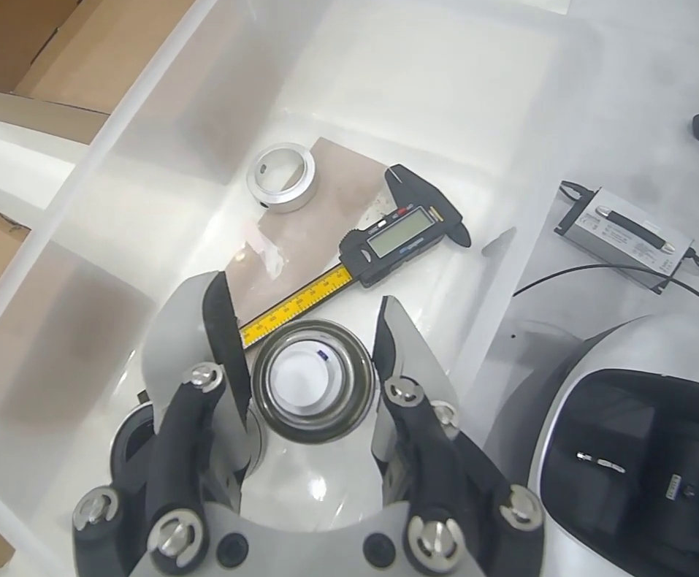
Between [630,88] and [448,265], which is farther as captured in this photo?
[630,88]

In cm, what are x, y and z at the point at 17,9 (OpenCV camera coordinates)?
(-34.7, -29.8, 31.2)

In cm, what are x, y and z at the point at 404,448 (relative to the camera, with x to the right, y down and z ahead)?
(1.3, 3.7, 8.2)

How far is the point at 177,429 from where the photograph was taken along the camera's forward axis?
0.076 metres

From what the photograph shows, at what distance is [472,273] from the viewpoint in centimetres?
21.9

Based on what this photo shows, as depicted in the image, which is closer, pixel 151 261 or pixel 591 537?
pixel 151 261

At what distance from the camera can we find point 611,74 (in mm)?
1150

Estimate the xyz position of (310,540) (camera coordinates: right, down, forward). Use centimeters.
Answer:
(-0.7, 4.4, 5.8)

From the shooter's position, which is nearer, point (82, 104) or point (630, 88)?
point (82, 104)

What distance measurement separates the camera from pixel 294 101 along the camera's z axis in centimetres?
27.3

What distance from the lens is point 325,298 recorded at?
21.6cm

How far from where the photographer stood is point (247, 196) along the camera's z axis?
0.253 meters

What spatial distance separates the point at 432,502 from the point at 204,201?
0.766ft

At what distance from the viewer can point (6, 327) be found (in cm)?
14.0

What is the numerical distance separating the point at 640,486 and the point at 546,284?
50.0 centimetres

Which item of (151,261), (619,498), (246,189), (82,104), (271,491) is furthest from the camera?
(619,498)

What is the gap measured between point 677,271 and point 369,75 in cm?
104.2

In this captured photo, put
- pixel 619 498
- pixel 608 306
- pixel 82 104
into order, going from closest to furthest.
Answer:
pixel 82 104 → pixel 619 498 → pixel 608 306

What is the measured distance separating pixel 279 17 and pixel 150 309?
20.1cm

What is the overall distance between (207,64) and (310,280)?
0.146 meters

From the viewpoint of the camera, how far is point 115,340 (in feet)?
0.671

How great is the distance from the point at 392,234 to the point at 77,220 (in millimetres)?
171

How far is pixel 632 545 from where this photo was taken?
531 millimetres
